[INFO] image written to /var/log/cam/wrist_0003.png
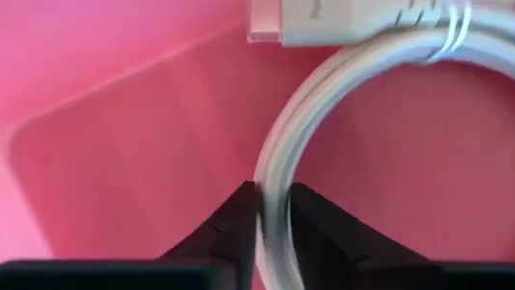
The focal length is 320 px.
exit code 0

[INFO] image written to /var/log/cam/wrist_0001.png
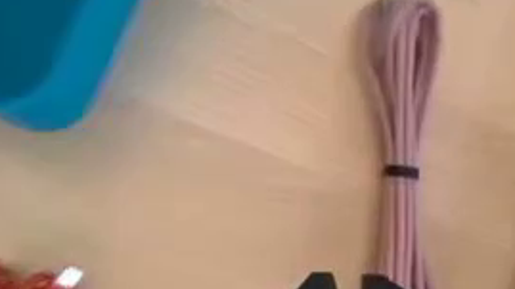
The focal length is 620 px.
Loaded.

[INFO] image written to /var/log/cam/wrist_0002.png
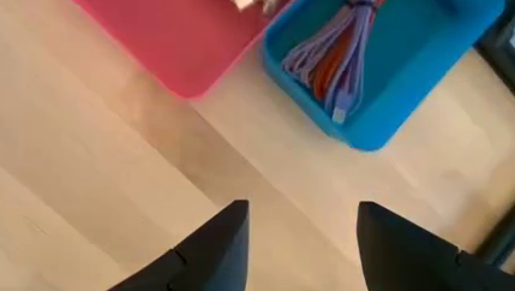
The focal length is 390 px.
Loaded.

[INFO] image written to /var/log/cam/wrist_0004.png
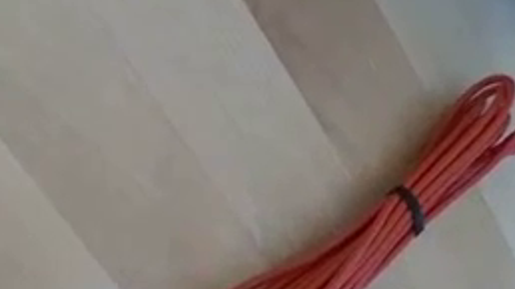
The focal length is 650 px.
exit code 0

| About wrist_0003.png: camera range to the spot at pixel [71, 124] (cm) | 12.4 |
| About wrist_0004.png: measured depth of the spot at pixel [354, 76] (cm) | 24.9 |
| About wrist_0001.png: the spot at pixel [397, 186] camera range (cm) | 24.2 |
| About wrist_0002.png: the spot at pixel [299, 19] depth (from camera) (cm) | 34.9 |
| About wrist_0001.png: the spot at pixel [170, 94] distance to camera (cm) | 24.5 |
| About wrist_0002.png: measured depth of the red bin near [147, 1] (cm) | 33.1 |
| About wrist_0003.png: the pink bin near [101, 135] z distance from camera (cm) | 12.5 |
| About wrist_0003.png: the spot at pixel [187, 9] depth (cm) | 11.9 |
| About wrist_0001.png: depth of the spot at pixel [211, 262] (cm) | 23.3 |
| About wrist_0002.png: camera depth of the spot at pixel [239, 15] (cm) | 34.4 |
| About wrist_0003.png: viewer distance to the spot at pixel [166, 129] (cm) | 12.4 |
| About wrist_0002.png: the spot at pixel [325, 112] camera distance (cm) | 33.4 |
